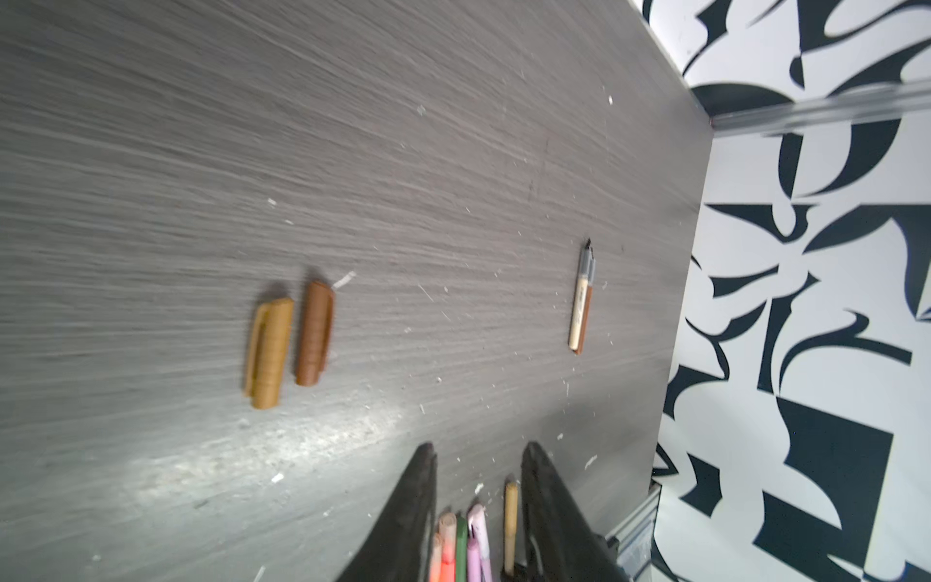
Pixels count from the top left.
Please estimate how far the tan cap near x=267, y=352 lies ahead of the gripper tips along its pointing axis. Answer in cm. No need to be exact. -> 8
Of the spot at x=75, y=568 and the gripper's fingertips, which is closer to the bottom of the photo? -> the spot at x=75, y=568
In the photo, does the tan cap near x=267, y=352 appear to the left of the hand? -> yep
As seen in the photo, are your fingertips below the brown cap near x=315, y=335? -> yep
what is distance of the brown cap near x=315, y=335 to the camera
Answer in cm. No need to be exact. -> 19
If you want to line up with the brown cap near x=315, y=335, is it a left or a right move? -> left
